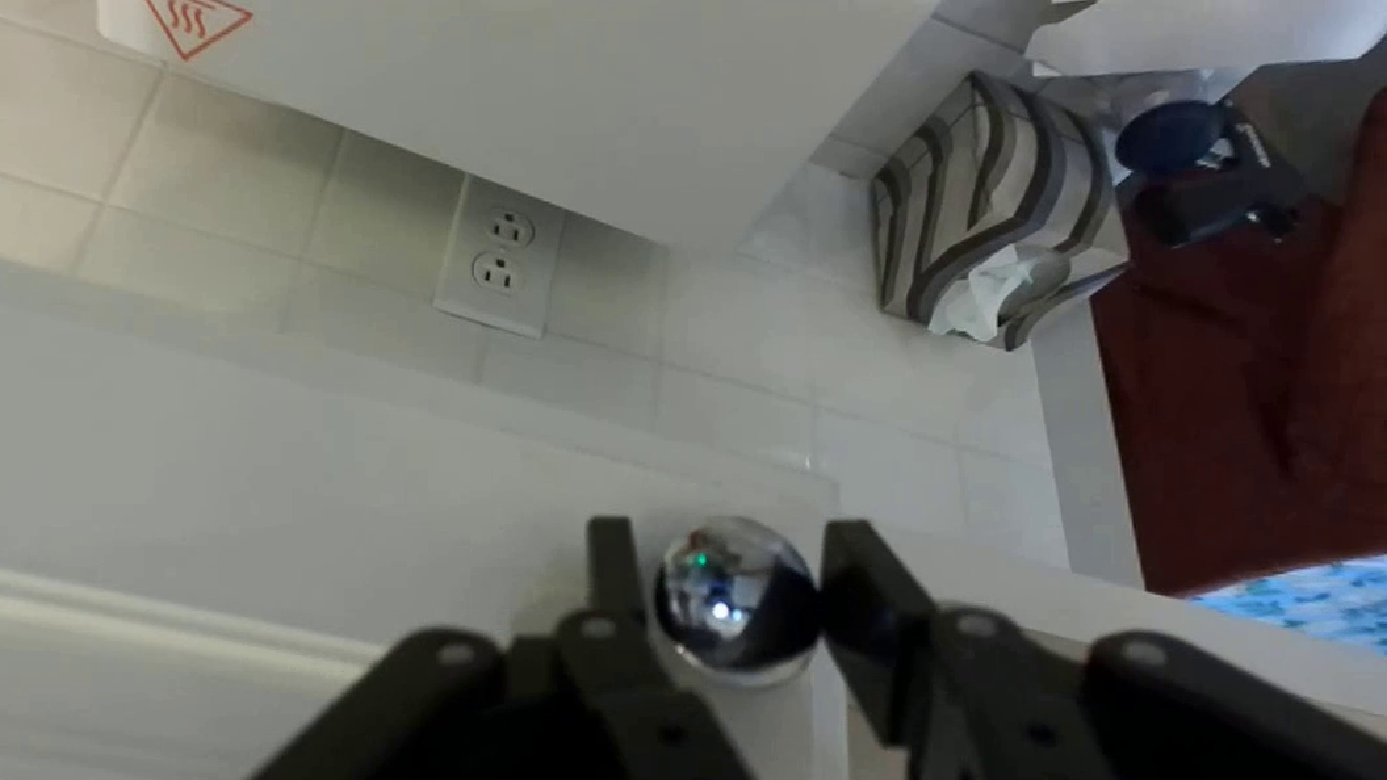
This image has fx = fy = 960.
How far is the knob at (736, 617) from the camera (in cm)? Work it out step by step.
Actual size ≈ 2.9 cm
Opposite edges: (736, 518), (736, 678)
Apparent size = 678 - 518 = 160 px
Distance = focal length × actual size / apparent size = 960 × 2.9 / 160 = 17.4 cm
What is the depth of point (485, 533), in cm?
18.1
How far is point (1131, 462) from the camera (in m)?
1.41
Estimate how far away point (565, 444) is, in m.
0.20
